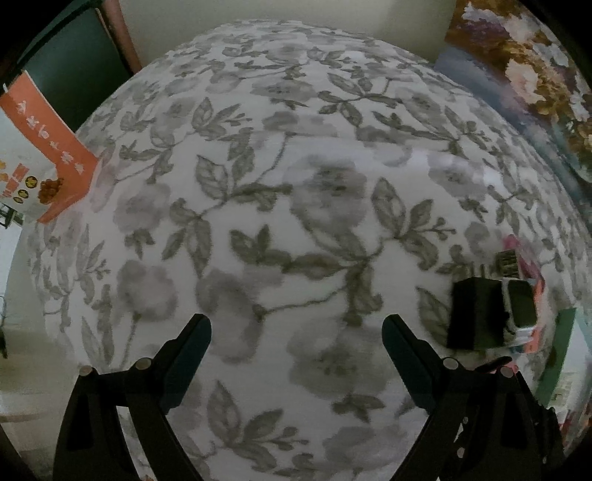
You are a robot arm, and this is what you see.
Find the distance between the surface at (x=470, y=215) and the camera.
0.161 metres
How much is the distance from the floral cloth at (x=259, y=167) to the black box at (x=474, y=315)?
0.196 metres
need distance the surface at (x=405, y=254) to the surface at (x=239, y=132)
0.179 metres
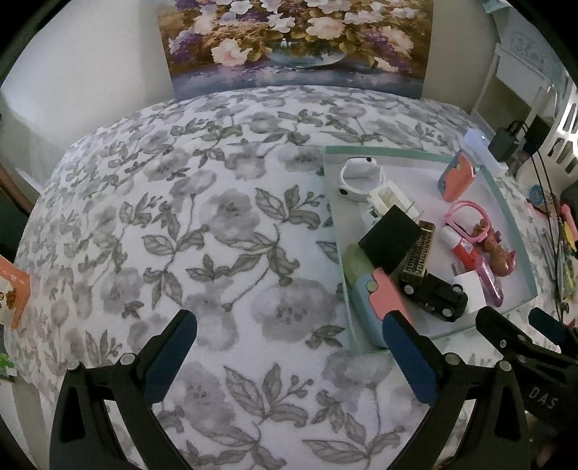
Find the distance between the black plug adapter at (x=392, y=240) and the camera.
0.180 metres
How much is the distance from the black toy truck at (x=435, y=293) to the shallow green-rimmed tray at (x=397, y=152)?
0.192 metres
need distance the surface at (x=141, y=280) to the black plug adapter at (x=392, y=240)
0.266 metres
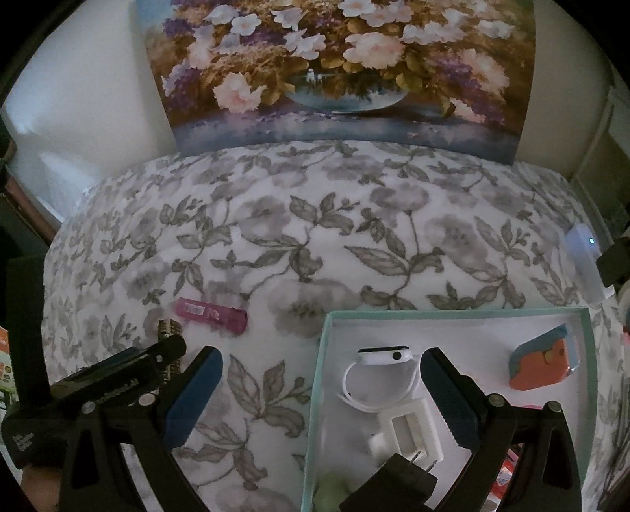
Find the distance between the teal box at (x=453, y=314) and the camera.
0.166 metres
How much is the distance from the surface at (x=280, y=287) to the teal box at (x=453, y=314)?
0.150 metres
need distance the surface at (x=151, y=376) to the surface at (x=333, y=388)
0.129 metres
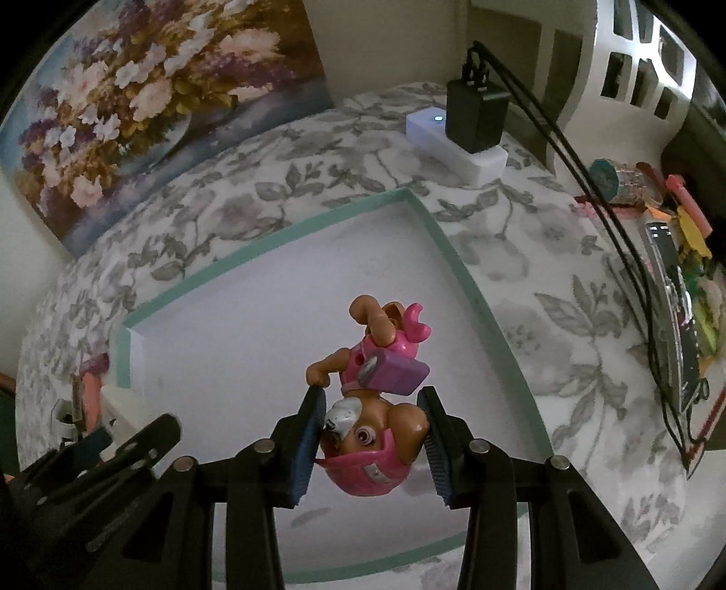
Find the distance between the black adapter at (x=467, y=131) and the camera.
0.194 metres
How much is the distance from the black adapter at (x=467, y=131) to the surface at (x=407, y=235)?
0.115 metres
need distance the surface at (x=550, y=228) to the surface at (x=460, y=322)
0.135 metres
